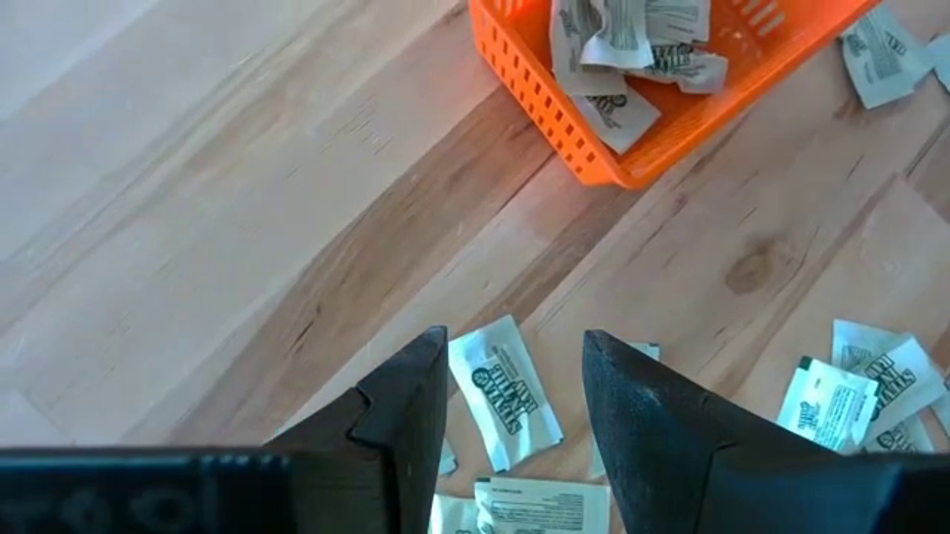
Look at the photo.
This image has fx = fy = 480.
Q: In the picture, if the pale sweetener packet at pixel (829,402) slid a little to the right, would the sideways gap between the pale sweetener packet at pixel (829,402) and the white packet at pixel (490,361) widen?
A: Yes.
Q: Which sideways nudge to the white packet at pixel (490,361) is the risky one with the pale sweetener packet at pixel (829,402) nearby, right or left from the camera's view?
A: Right.
